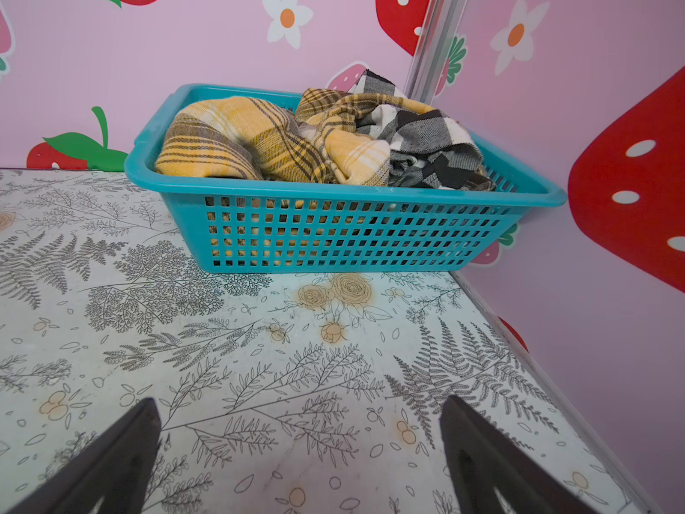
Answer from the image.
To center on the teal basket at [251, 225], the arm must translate left.
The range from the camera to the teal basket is two hundred twenty-four millimetres.
